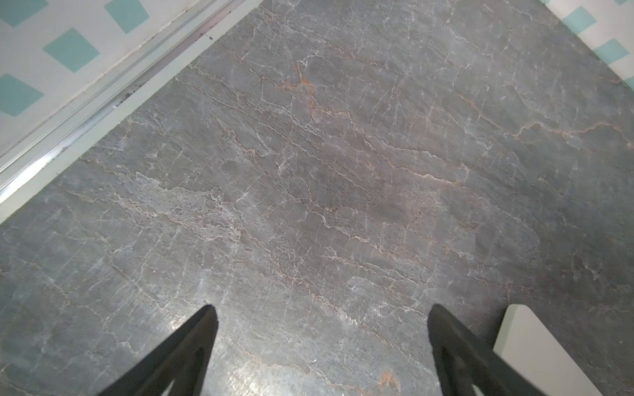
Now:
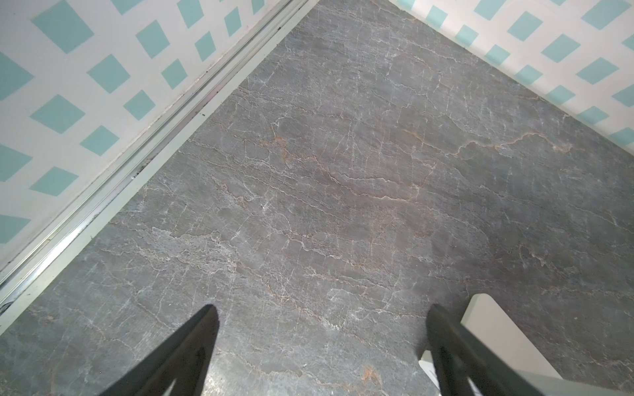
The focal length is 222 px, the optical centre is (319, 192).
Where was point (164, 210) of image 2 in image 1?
[152, 153]
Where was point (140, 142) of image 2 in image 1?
[128, 62]
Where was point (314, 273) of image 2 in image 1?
[334, 256]
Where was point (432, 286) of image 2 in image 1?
[470, 288]
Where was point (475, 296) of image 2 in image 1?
[513, 305]
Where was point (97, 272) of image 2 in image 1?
[62, 220]
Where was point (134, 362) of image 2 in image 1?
[106, 336]
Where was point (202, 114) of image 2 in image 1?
[209, 36]
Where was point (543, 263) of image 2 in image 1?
[595, 277]
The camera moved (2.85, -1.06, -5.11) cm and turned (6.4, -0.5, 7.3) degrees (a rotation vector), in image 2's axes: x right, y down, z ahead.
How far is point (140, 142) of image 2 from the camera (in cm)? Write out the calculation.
Match in image 1: (128, 62)
Lens distortion: small, but non-square pixels can throw off triangulation
Depth ≈ 28.6 cm
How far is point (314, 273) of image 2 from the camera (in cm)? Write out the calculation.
Match in image 1: (334, 256)
Lens distortion: small
Without the rotation = (334, 256) rotated by (-6.4, 0.5, -7.3) degrees = (347, 281)
Parallax in x = 347 - 314 = 33 px
Pixels from centre = 347 - 319 = 28 px
Depth = (focal length · move right - pixels from centre · move ahead) / parallax = (222 · 2.85 - 28 · (-5.11)) / 33 = (632.7 - (-143.08)) / 33 = 775.78 / 33 = 23.5 cm
